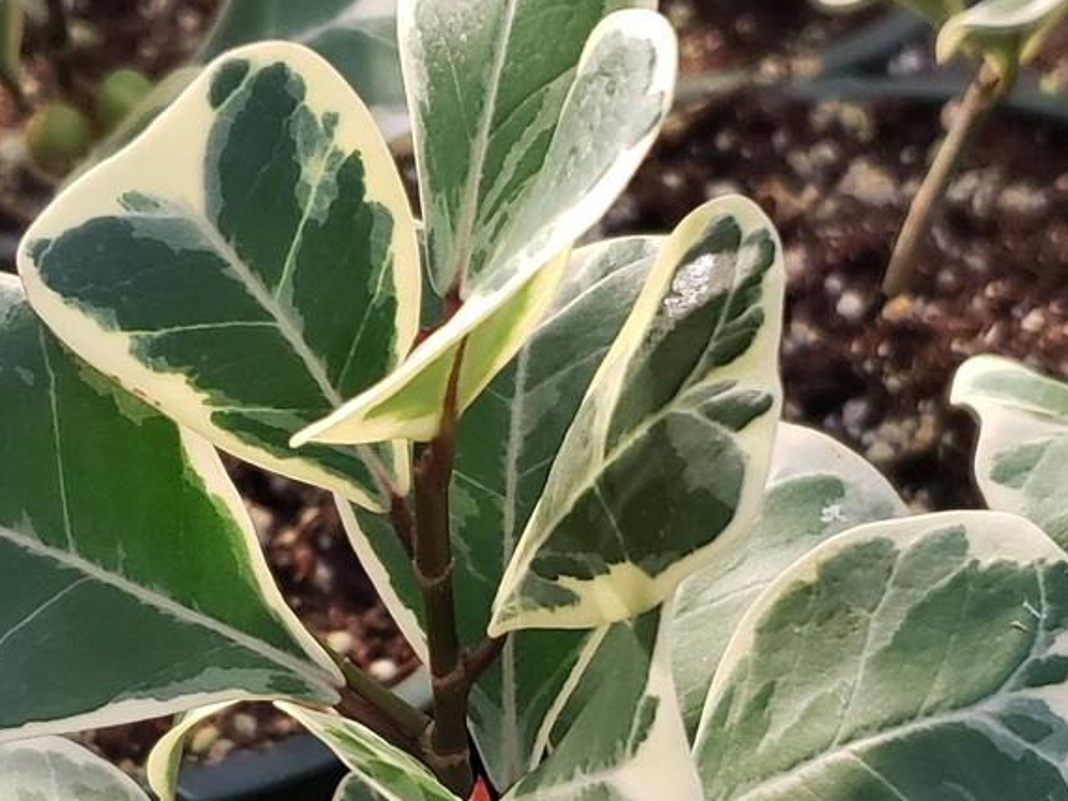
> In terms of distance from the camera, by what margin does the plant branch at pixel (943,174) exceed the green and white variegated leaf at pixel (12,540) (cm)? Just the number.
14.7
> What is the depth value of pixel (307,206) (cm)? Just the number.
25.5
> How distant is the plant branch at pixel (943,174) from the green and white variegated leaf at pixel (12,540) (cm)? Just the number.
20.0
